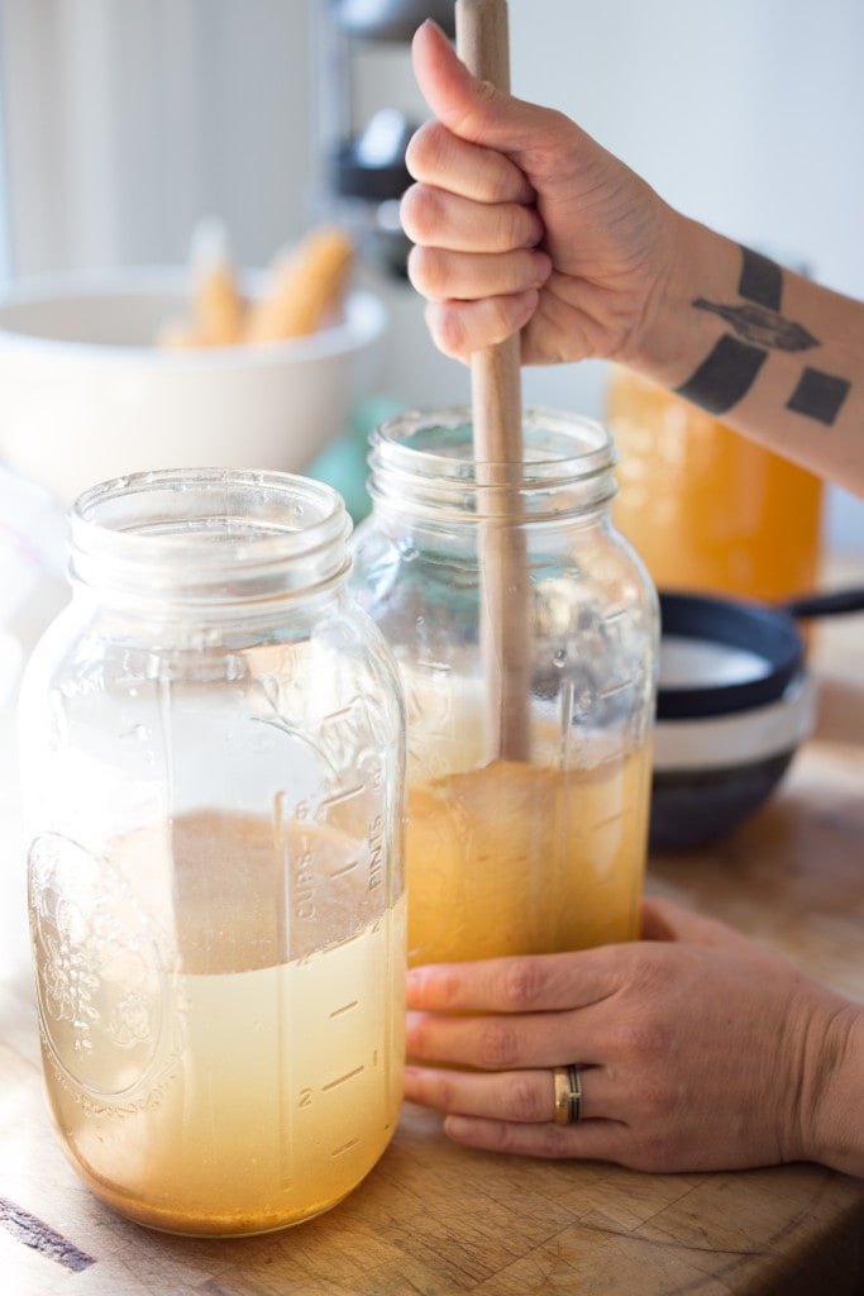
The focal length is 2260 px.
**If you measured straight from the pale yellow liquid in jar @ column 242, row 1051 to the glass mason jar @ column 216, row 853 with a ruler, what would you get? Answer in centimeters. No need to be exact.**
6cm

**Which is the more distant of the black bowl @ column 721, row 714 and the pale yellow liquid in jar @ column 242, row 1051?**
the black bowl

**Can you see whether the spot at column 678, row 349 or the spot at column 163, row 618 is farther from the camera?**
the spot at column 678, row 349

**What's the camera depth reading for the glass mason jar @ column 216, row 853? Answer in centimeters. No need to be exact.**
70cm

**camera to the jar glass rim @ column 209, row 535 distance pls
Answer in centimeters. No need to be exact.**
72cm

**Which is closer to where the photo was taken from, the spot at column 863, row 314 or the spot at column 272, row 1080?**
the spot at column 272, row 1080

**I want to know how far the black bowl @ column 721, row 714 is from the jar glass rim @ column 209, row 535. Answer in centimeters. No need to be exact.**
32cm

